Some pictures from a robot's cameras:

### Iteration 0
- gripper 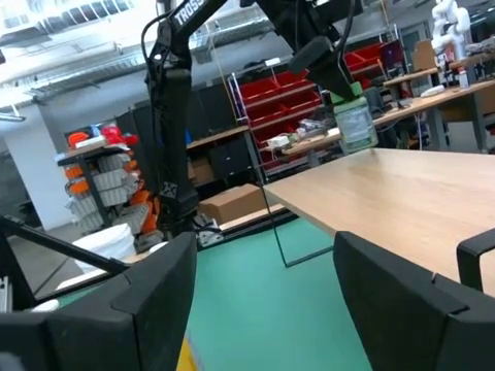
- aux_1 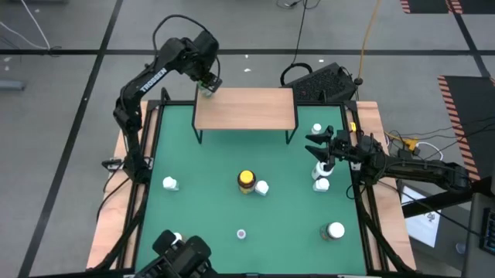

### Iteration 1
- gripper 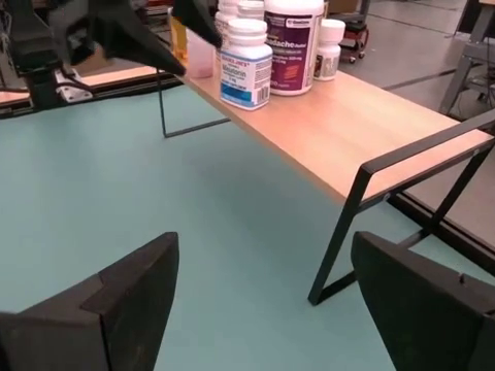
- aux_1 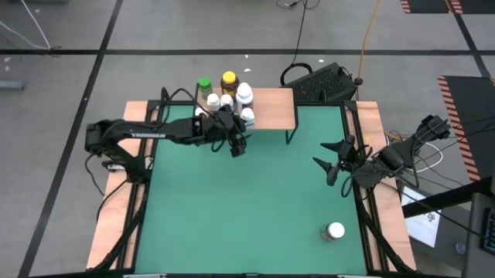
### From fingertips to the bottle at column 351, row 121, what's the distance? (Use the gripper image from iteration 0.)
Around 41.9 centimeters, I'd say.

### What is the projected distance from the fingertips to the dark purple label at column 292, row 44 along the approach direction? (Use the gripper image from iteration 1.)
Around 28.4 centimeters to go.

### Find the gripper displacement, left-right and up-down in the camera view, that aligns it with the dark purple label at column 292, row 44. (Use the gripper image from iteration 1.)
Roughly 5.2 centimeters to the right and 7.3 centimeters up.

